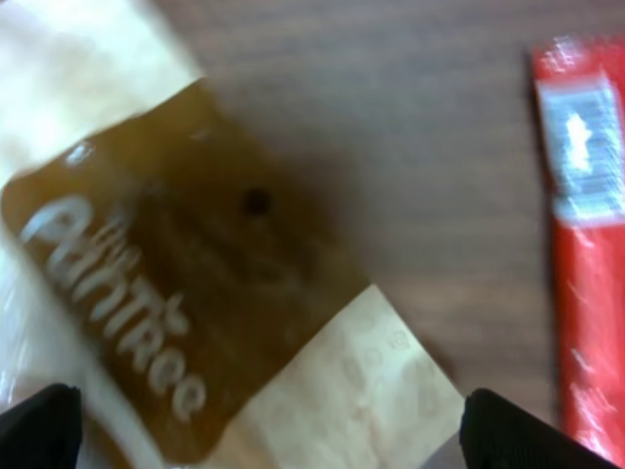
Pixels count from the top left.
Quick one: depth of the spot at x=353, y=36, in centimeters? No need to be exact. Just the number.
12
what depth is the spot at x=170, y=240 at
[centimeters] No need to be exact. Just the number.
12
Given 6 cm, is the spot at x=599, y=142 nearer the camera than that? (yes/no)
no
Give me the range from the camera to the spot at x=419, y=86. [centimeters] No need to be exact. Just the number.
12
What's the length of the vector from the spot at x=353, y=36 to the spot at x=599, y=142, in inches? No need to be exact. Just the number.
3
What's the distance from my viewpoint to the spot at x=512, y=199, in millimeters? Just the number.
125
